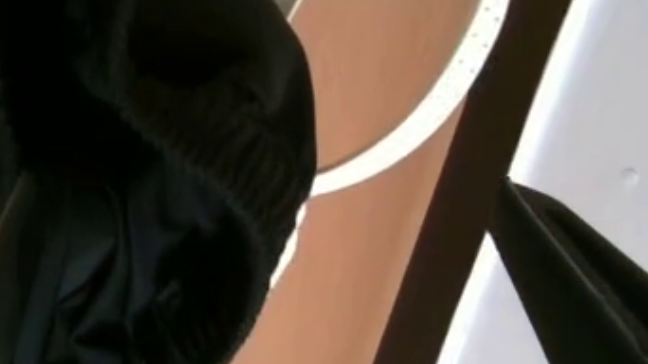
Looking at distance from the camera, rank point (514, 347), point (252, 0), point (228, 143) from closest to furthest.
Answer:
point (228, 143)
point (252, 0)
point (514, 347)

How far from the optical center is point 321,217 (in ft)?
2.435

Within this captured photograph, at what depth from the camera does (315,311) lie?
772 millimetres

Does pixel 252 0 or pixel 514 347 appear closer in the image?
pixel 252 0

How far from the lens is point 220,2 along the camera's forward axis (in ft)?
0.688

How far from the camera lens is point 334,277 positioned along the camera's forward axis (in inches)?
30.52

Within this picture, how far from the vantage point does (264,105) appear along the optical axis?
191mm

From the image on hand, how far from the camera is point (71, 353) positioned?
258 mm

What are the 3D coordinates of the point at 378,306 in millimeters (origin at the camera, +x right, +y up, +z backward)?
(67, -162, -816)

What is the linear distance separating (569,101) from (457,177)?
15.4 cm

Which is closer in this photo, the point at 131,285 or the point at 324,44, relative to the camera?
the point at 131,285

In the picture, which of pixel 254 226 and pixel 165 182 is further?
pixel 165 182

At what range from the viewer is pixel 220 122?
0.569ft

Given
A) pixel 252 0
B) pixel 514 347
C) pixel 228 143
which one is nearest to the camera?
pixel 228 143

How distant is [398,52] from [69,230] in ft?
1.847

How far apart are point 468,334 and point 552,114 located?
25.3 centimetres

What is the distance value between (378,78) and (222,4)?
20.62 inches

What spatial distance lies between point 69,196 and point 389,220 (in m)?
0.605

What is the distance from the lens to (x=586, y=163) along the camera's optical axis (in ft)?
2.111

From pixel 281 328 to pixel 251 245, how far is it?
0.599m

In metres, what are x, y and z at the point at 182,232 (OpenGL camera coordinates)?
(-0.054, -0.019, -0.229)

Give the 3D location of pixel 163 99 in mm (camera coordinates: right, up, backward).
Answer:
(-45, 23, -168)

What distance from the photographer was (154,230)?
22.8cm
